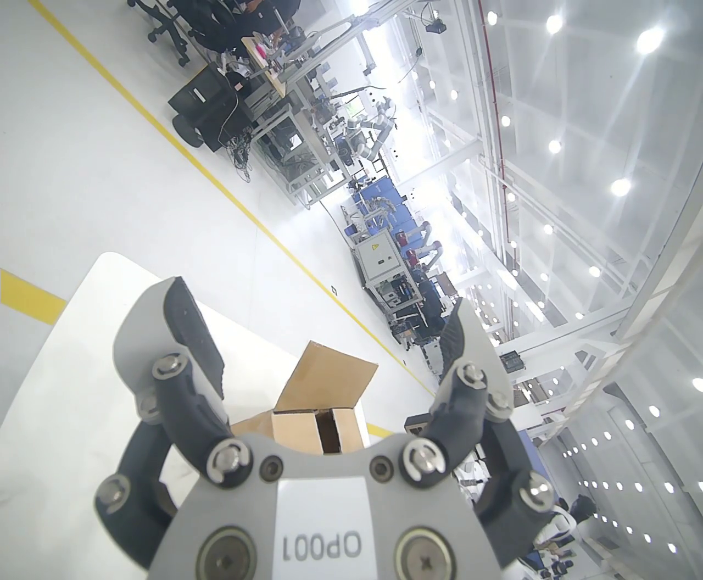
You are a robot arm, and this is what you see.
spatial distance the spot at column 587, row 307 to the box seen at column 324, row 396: 311 inches.
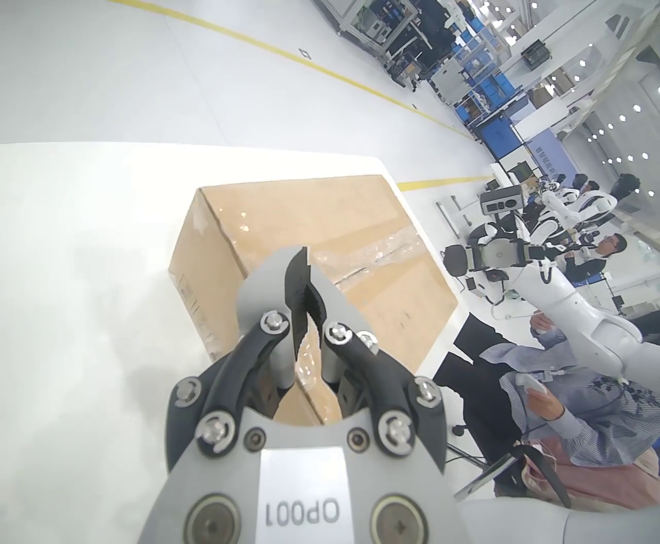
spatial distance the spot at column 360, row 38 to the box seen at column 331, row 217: 191 inches.
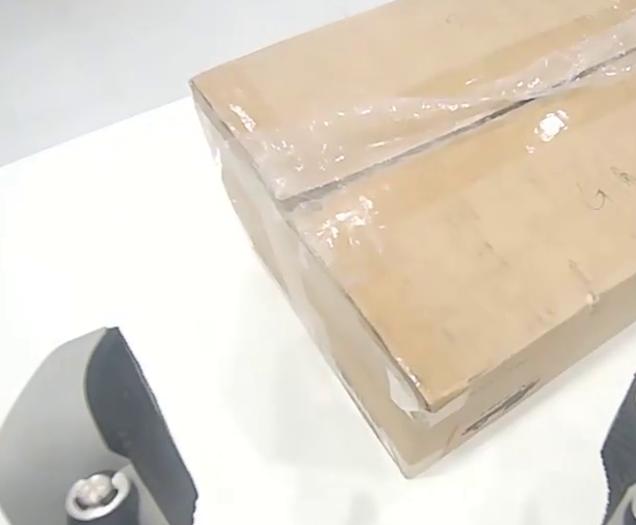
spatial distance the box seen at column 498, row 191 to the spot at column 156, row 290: 12 inches.
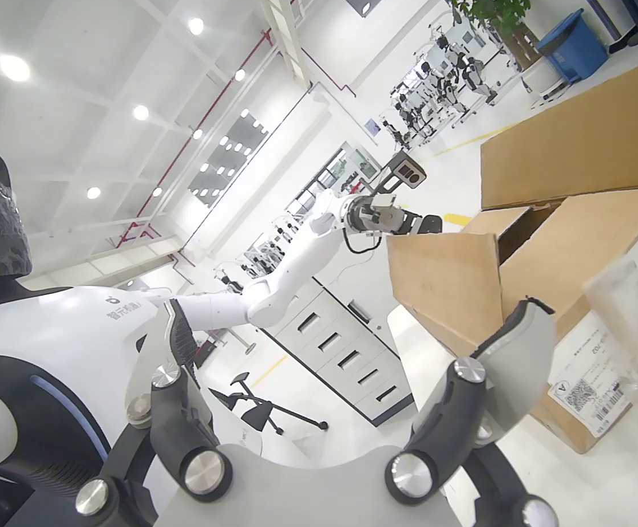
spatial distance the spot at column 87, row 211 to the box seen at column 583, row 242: 223 inches.
